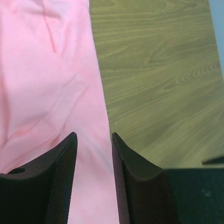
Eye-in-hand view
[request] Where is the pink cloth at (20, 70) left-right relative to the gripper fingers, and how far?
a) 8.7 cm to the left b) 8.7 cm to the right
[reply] a)
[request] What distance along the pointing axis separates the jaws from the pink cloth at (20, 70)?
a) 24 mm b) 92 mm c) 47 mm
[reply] b)
